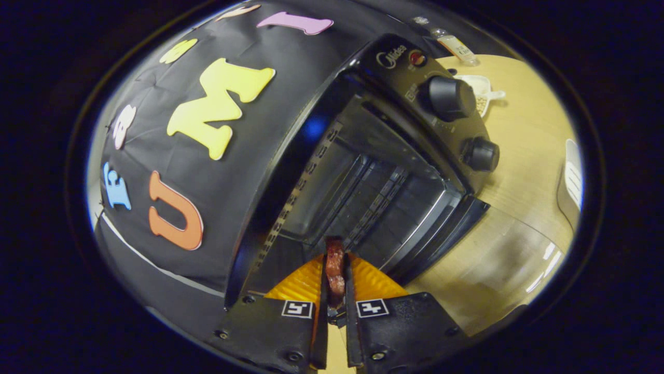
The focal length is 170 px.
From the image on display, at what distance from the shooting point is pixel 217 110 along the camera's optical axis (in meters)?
0.36

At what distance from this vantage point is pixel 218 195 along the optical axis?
1.425 ft

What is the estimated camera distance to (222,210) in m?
0.45

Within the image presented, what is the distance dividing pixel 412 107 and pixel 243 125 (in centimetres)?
48.7

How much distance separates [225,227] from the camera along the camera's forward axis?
1.510 feet

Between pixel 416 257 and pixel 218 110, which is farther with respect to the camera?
pixel 218 110

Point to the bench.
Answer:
(524,171)

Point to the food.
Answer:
(335,270)

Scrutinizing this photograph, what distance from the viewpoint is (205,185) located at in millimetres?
415

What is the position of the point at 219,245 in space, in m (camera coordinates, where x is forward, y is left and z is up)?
(0.465, 0.429, -0.236)

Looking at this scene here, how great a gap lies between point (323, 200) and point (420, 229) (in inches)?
8.55

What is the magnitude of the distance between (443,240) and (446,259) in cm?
3.4

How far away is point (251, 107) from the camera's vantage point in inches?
15.57

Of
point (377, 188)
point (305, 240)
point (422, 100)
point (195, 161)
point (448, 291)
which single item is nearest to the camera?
point (422, 100)

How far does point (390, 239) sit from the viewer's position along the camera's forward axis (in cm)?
18.1

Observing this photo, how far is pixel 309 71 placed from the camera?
39.5 cm

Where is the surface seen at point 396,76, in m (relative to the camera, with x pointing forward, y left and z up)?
(0.066, -0.033, 0.071)

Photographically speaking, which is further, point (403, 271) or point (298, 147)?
point (403, 271)

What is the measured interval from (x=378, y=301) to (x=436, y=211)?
12.7cm

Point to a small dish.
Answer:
[480, 88]

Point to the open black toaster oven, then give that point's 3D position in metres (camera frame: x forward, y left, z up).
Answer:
[384,171], at (0.245, -0.072, 0.030)
